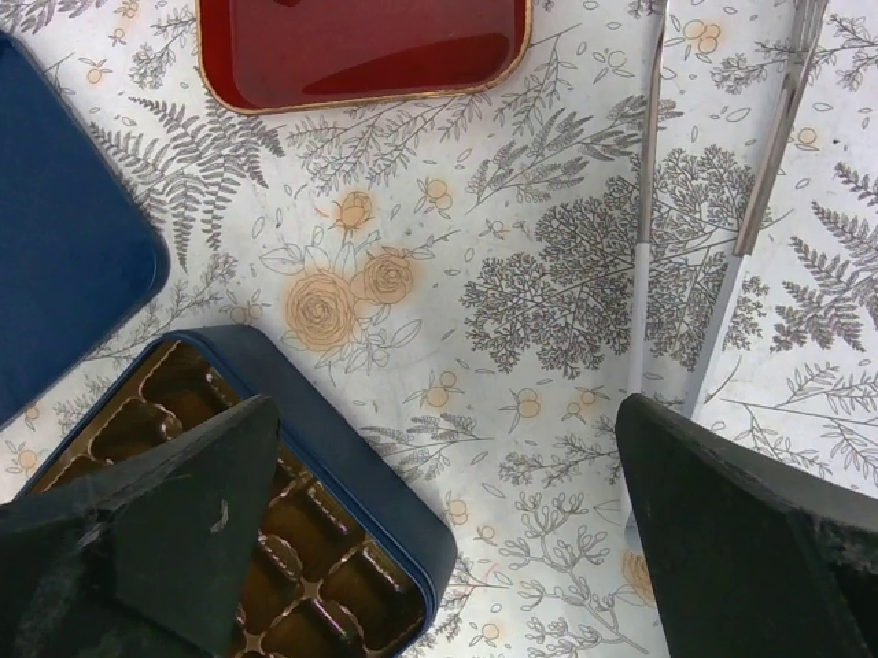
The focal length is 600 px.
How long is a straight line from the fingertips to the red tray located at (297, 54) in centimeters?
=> My estimate: 24.4 cm.
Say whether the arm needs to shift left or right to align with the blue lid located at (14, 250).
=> I'd say left.
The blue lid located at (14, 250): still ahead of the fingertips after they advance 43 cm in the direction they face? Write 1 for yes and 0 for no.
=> 0
